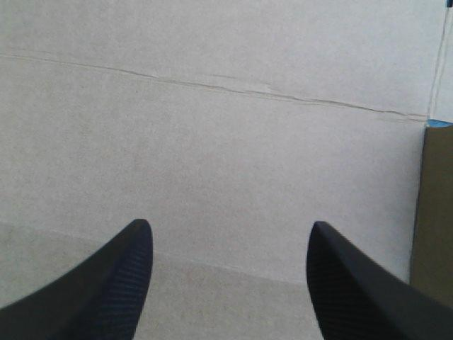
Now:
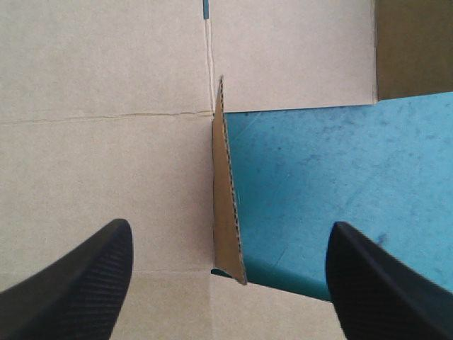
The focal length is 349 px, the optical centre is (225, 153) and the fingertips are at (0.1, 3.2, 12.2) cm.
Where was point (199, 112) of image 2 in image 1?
[410, 114]
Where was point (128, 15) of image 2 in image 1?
out of view
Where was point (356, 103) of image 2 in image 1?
out of view
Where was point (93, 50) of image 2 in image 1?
[298, 17]
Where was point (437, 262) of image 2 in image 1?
out of view
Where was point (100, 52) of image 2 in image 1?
[307, 21]
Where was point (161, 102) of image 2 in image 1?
[366, 93]
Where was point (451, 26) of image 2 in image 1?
out of view
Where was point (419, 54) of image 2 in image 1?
out of view
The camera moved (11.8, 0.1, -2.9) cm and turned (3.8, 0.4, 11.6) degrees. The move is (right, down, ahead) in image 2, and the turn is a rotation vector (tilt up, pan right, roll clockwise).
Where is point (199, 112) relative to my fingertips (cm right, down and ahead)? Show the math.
Match in image 1: (410, 114)
Lens distortion: small
Corrected for the turn = (410, 114) rotated by (-3.8, -0.4, -11.6) degrees = (396, 102)
Disparity in x = 396 − 199 = 197 px
Pixels from centre = 396 − 225 = 171 px
Depth = (focal length × move right − pixels from centre × move ahead) / disparity = (349 × 11.8 − 171 × (-2.9)) / 197 = (4118.2 − (-495.9)) / 197 = 4614.1 / 197 = 23.4 cm
Right of the camera = (x − centre x) × depth / focal length = (199 − 225) × 23.4 / 349 = -1.7 cm
Down from the camera = (y − centre y) × depth / focal length = (112 − 153) × 23.4 / 349 = -2.7 cm
From the fingertips = (right, down, depth) − fingertips = (-1.7, -2.7, 23.4) − (0.1, 3.2, 12.2) = (-1.8, -5.9, 11.2) cm
If I closed now, would that point be between the fingertips? no
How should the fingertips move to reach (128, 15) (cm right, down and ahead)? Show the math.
Match in image 1: out of view, so can't triangulate
Depth ≈ 23.5 cm
Right of the camera = (x − centre x) × depth / focal length = (128 − 225) × 23.5 / 349 = -6.5 cm
Down from the camera = (y − centre y) × depth / focal length = (15 − 153) × 23.5 / 349 = -9.3 cm
From the fingertips = (right, down, depth) − fingertips = (-6.5, -9.3, 23.5) − (0.1, 3.2, 12.2) = (-6.6, -12.5, 11.3) cm
If I closed now, would that point be between the fingertips? no
